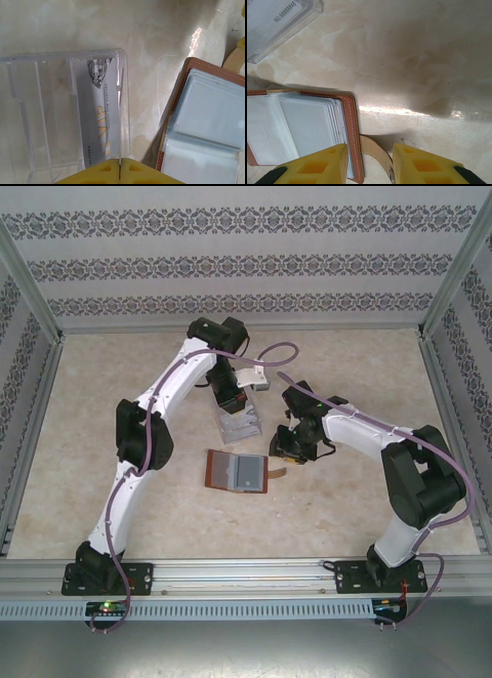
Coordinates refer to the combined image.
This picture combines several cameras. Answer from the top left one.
What's the depth of the spot at (235,171) in this frame? Tell me briefly.
=> Looking through the camera, the spot at (235,171) is about 21.8 cm away.
I'd like the distance from the camera to the spot at (46,4). Tell me briefly.
=> Looking through the camera, the spot at (46,4) is about 15.9 cm away.
how far away is the spot at (64,154) from the camera in this shot
Tell me briefly.
=> Looking through the camera, the spot at (64,154) is about 18.5 cm away.
Can you tell how far the spot at (223,26) is from the camera? Tell me briefly.
=> From the viewpoint of this photo, the spot at (223,26) is 20.0 cm away.
